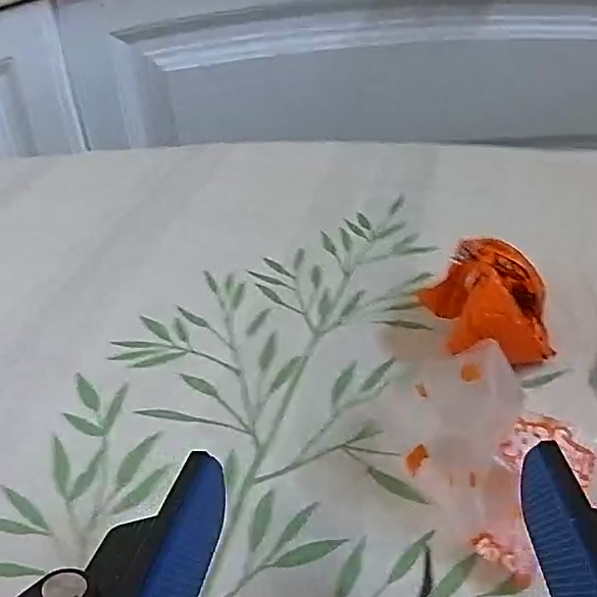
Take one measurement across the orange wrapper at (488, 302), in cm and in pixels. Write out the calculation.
Actual size: about 4.2 cm
Edges: (431, 311), (544, 294)
Apparent size = sqrt((544 - 431)^2 + (311 - 294)^2) = 114 px
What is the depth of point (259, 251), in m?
0.29
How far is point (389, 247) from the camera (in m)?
0.29
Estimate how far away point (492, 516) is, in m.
0.16
